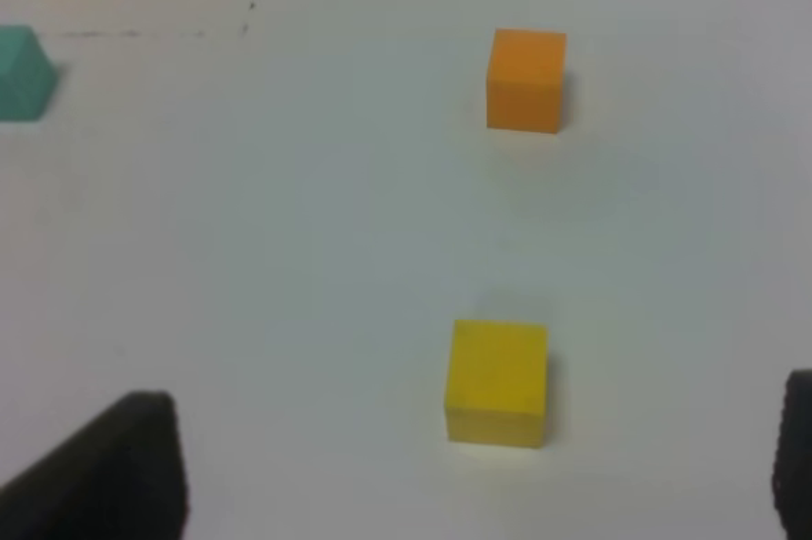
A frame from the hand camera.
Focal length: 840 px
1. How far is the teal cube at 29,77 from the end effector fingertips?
14.6 inches
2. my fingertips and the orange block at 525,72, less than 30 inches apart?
Yes
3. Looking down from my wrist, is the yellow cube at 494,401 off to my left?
No
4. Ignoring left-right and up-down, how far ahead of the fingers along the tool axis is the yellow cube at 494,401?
5.4 inches
